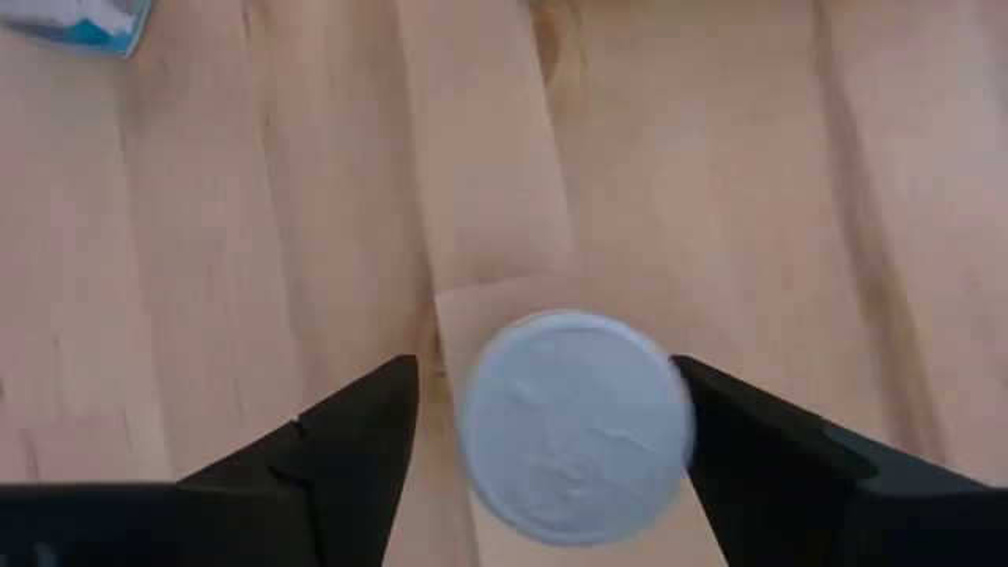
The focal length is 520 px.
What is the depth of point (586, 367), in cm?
8.2
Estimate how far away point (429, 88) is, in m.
0.161
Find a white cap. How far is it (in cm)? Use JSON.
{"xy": [575, 419], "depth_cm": 8.1}
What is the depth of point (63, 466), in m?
0.158
